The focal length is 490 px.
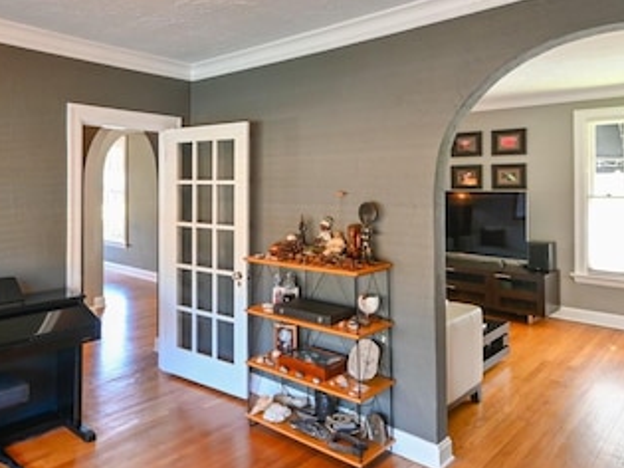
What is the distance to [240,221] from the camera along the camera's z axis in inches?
136

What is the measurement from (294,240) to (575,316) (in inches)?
170

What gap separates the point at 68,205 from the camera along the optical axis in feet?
9.89

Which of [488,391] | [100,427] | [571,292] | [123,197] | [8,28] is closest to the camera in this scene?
[8,28]

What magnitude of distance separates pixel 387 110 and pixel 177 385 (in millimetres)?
2529

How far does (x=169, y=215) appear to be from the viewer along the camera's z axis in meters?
3.79

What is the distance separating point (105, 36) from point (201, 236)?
5.29 feet

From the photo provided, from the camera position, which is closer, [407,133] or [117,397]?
[407,133]

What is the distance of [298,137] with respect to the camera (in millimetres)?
3331

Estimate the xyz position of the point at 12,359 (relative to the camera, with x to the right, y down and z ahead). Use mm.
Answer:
(-1533, 641, 2326)

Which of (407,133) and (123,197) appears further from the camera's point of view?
(123,197)

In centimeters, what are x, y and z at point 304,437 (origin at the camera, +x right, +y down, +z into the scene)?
(-9, 113, 298)

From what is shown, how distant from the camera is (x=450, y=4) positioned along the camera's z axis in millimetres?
2631

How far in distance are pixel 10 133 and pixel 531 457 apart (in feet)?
11.7

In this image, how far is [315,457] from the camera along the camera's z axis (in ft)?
9.69

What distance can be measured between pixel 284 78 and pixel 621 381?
349 centimetres

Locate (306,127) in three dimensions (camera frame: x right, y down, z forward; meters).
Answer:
(-0.07, -0.72, 3.29)

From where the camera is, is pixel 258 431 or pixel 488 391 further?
pixel 488 391

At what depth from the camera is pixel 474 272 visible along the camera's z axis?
6.30 m

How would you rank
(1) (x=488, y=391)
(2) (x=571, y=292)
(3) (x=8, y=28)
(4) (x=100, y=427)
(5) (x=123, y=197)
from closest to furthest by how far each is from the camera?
1. (3) (x=8, y=28)
2. (4) (x=100, y=427)
3. (1) (x=488, y=391)
4. (2) (x=571, y=292)
5. (5) (x=123, y=197)

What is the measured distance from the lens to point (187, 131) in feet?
11.7

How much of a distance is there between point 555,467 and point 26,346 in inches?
114

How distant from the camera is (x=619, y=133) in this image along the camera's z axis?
5.99 m
